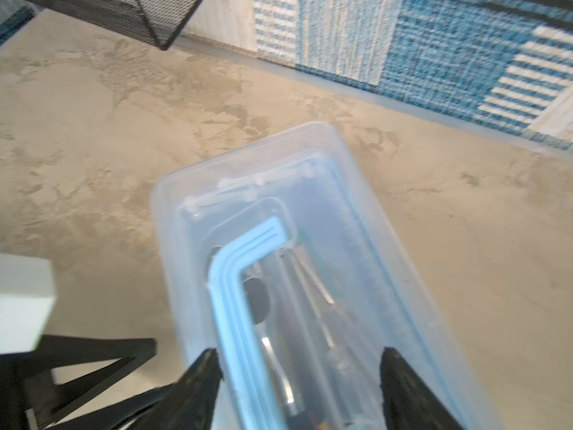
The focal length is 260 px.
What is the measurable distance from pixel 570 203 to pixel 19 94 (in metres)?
0.745

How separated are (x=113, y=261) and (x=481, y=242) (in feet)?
1.321

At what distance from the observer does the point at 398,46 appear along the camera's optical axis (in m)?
0.336

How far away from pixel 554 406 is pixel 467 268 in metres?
0.125

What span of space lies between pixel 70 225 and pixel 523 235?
51.3 cm

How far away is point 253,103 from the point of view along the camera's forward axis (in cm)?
37.6

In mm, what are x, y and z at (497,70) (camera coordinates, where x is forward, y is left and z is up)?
(308, -257, 165)

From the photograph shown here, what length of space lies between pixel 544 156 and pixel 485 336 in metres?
0.235

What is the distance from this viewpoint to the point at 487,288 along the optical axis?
26.1cm

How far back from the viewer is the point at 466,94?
13.60 inches

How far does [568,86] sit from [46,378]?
1.786 feet

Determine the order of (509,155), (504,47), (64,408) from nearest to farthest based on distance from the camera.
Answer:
(64,408), (504,47), (509,155)

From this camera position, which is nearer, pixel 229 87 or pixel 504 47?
pixel 504 47

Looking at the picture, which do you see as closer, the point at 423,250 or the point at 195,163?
the point at 423,250

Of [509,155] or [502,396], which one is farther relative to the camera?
[509,155]

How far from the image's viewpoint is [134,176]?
0.339m

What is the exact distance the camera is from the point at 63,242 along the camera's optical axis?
0.309 meters

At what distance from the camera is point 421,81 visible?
357mm

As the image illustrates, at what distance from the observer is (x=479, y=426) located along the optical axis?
21.8cm

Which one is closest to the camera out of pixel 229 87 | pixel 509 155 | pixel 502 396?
pixel 502 396

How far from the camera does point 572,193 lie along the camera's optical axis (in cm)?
29.6

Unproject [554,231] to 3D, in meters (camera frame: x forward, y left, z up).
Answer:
(0.279, -0.300, -0.017)

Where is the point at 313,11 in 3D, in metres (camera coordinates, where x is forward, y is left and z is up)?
(0.347, -0.036, 0.250)
